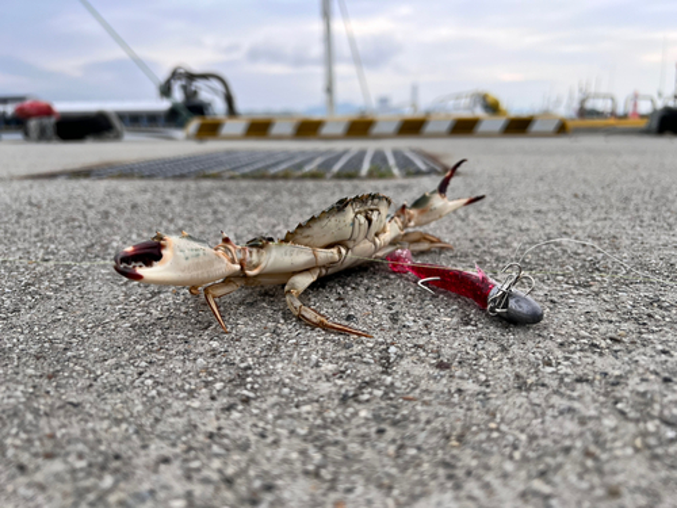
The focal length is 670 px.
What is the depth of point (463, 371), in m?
0.32
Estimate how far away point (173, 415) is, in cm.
29.1
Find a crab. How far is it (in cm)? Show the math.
Position in the image: (293, 252)
Edge pixels: (117, 271), (479, 198)
Apparent size = √((479 - 117)² + (271 - 198)²) = 369 px
True size ≈ 20.6 cm
Distance = focal length · true size / apparent size = 670 · 20.6 / 369 = 37.4 cm
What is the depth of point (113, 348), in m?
0.34
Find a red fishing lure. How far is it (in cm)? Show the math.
Position in the image: (473, 287)
Edge pixels: (387, 256), (542, 314)
Apparent size = √((542 - 387)² + (314 - 256)²) = 165 px
True size ≈ 9.2 cm
Distance = focal length · true size / apparent size = 670 · 9.2 / 165 = 37.4 cm
